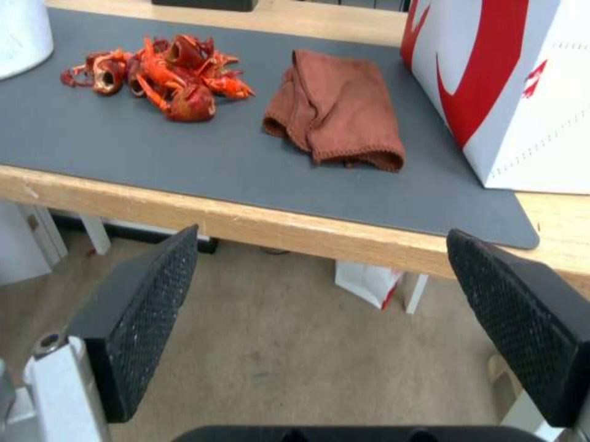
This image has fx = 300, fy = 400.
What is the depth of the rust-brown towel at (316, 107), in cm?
31.4
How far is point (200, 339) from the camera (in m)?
0.967
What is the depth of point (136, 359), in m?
0.077
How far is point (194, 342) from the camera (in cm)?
96.0
